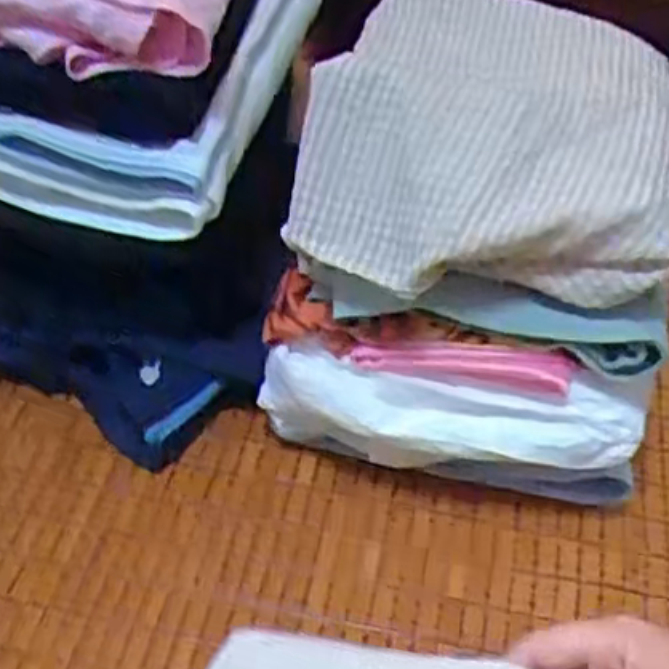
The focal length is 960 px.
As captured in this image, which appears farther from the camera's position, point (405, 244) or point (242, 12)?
point (242, 12)

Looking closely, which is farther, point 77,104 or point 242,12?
point 242,12

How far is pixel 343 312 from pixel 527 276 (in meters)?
0.108

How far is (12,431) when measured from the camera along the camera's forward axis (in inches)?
26.53

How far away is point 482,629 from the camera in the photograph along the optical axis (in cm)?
57.3

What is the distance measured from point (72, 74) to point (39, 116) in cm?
3.9

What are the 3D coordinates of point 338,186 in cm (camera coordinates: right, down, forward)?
(0.2, -8.4, 55.6)

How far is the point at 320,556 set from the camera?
606 millimetres

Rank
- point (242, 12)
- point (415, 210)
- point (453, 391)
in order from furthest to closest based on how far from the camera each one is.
point (242, 12) > point (453, 391) > point (415, 210)

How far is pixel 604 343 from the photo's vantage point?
55.8 centimetres

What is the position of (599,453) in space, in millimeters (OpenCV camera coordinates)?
(160, 72, 586)

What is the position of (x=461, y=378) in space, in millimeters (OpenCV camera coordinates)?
(77, 27, 588)

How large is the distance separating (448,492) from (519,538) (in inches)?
2.24

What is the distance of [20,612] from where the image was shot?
1.871 ft

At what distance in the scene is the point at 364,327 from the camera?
586 mm

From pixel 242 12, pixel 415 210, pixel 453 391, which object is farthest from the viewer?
pixel 242 12

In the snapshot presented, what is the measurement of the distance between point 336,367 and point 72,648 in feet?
0.763

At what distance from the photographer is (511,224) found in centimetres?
51.8

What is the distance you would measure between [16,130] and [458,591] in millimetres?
392

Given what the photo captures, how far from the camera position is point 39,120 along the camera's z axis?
1.935 feet

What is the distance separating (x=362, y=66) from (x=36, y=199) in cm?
21.9

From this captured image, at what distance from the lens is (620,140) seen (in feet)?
1.955
